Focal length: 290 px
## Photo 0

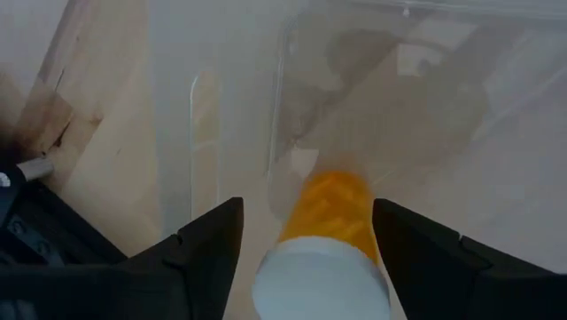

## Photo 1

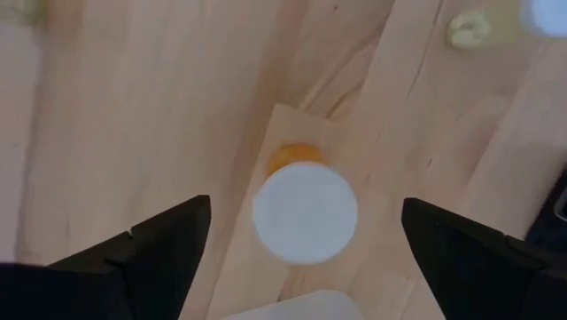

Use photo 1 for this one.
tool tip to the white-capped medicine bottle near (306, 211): 0.013 meters
